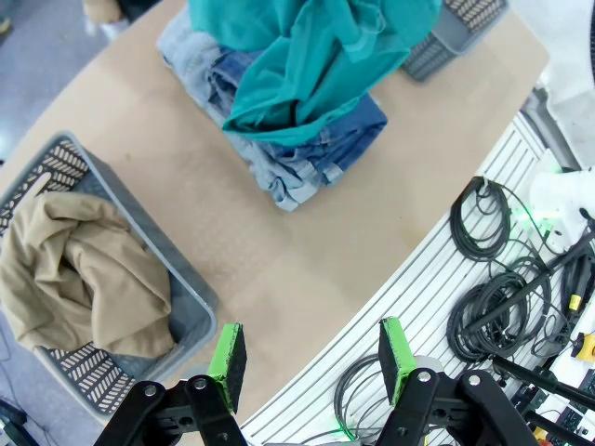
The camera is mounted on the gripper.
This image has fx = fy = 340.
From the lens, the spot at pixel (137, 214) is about 38 centimetres away.
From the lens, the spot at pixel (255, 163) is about 44 centimetres away.
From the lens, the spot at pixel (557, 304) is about 71 centimetres away.
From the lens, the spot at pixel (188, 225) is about 47 centimetres away.
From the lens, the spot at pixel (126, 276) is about 37 centimetres away.
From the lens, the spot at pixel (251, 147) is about 44 centimetres away.
